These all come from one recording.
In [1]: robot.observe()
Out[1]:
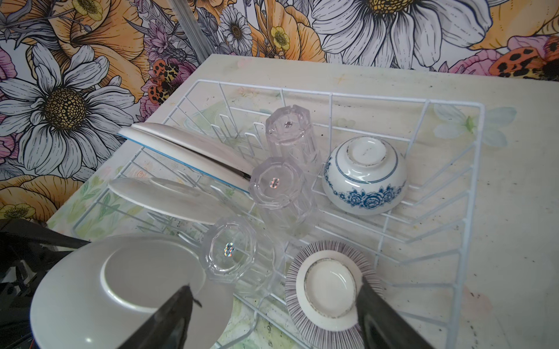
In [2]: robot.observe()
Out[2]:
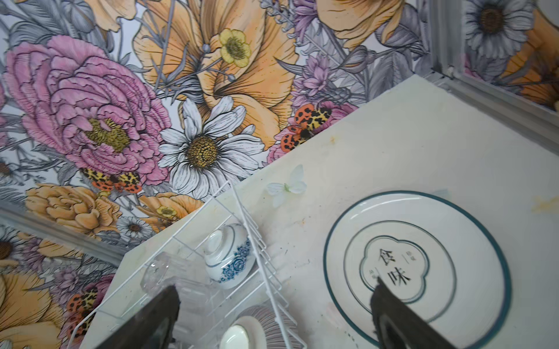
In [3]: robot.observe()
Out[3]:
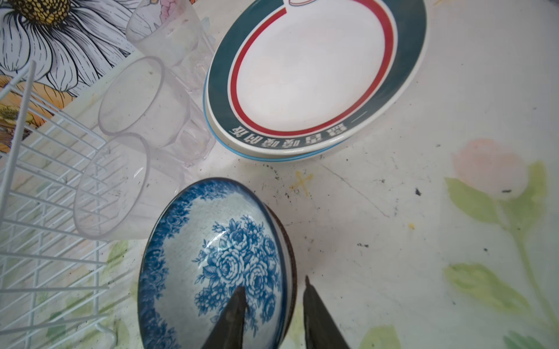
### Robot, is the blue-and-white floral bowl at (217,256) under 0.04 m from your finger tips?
Nope.

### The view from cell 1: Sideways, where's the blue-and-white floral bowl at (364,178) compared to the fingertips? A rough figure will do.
That's 0.11 m to the right.

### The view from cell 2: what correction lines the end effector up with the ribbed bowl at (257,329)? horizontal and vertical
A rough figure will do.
0.02 m to the left and 0.15 m down, then it's aligned.

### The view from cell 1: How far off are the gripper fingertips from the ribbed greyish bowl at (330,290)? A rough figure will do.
About 0.12 m straight-line.

